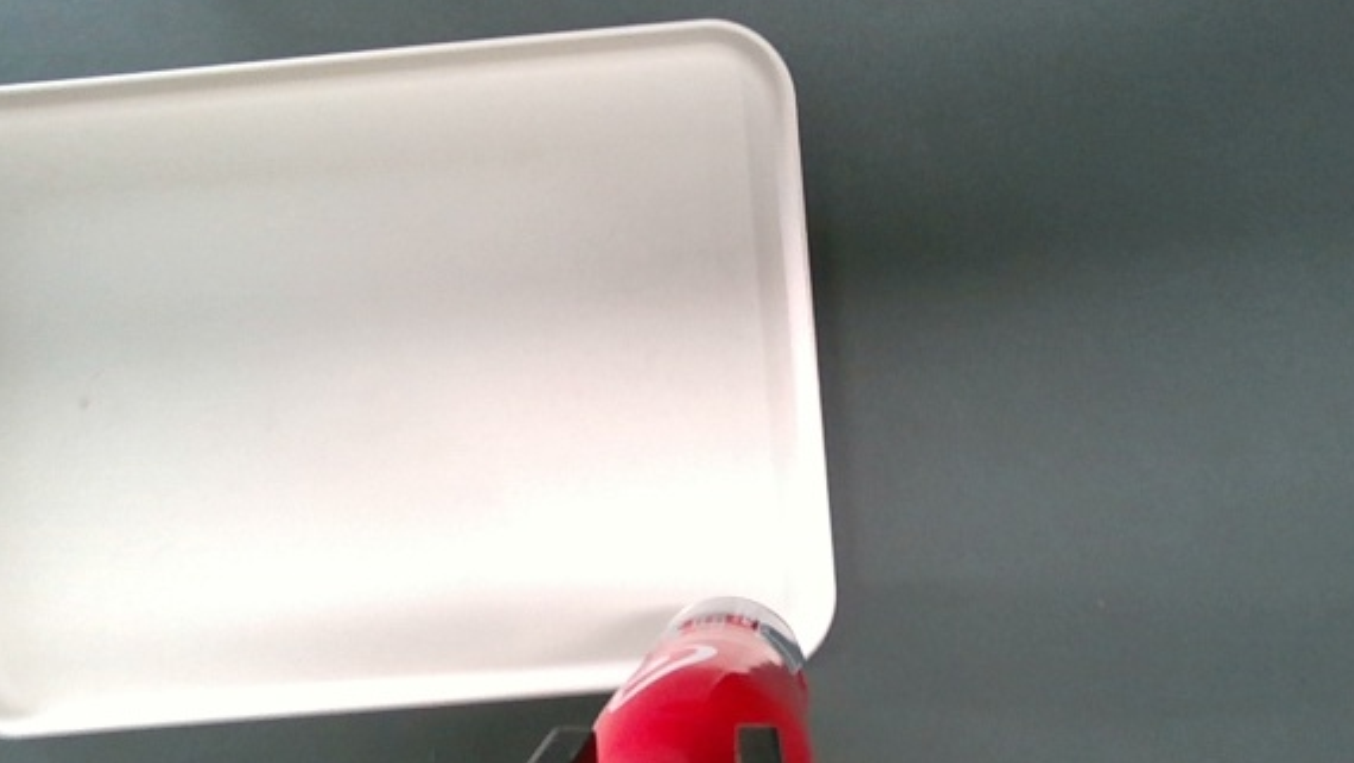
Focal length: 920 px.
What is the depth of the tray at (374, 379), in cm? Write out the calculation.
Actual size: about 27.2 cm
Opposite edges: (337, 59), (390, 708)
Size in pixels = sqrt((390 - 337)^2 + (708 - 59)^2) = 651 px
Depth = focal length * actual size / size in pixels = 920 * 27.2 / 651 = 38.4 cm
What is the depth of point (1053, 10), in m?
0.37
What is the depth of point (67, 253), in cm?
38.1
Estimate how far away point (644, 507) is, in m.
0.38
